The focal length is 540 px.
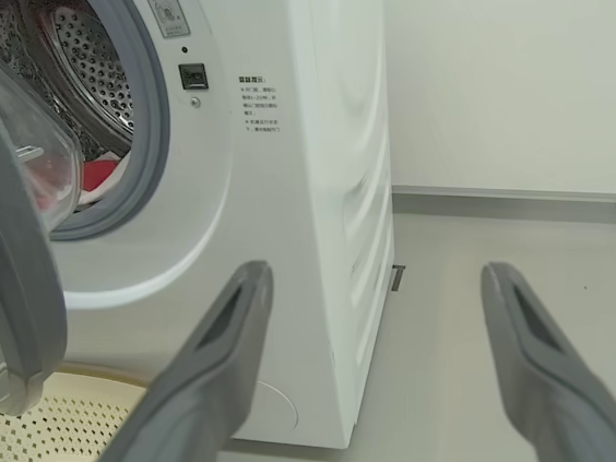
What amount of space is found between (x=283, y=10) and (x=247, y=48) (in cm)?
3.9

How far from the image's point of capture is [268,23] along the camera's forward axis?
1.321 feet

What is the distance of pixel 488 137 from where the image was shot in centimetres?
98.4

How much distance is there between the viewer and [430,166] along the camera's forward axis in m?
1.041

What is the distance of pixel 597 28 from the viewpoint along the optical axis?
0.852 m

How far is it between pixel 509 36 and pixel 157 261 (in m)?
0.686

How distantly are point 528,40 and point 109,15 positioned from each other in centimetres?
69.7

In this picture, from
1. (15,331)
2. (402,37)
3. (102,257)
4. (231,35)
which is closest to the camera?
(15,331)

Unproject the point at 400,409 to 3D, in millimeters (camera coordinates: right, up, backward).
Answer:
(122, -235, -699)

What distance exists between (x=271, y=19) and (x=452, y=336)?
570 mm

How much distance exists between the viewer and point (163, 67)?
0.457m

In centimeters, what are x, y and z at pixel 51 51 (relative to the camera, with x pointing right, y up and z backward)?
(-32.4, 22.7, -73.6)

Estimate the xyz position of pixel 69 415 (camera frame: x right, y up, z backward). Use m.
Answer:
(-0.281, -0.218, -0.652)

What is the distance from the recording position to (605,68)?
87.7 cm

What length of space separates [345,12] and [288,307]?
29.2 cm

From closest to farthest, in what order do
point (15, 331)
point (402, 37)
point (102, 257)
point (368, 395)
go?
point (15, 331) < point (102, 257) < point (368, 395) < point (402, 37)

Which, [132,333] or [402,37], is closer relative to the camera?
[132,333]

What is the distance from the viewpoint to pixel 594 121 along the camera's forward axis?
92.5 centimetres

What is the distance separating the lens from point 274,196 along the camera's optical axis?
47.0 cm

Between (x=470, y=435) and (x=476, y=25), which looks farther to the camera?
(x=476, y=25)

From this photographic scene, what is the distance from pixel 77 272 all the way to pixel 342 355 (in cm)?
29.0

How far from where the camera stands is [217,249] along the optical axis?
0.512m

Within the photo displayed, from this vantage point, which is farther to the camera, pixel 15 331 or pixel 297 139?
pixel 297 139
